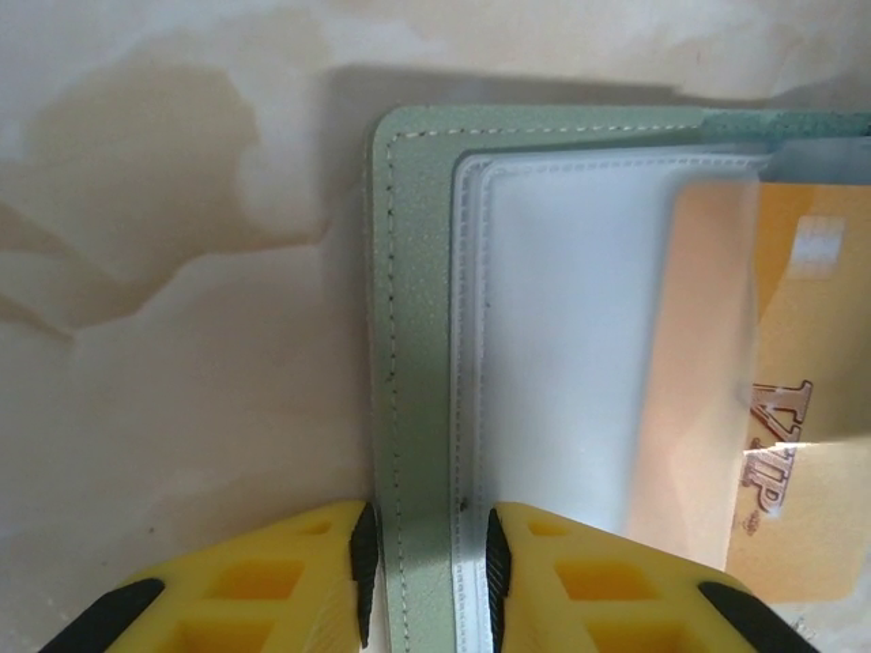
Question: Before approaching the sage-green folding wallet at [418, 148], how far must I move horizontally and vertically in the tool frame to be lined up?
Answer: Go 2mm left and 62mm up.

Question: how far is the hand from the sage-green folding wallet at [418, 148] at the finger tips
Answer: About 63mm straight-line.

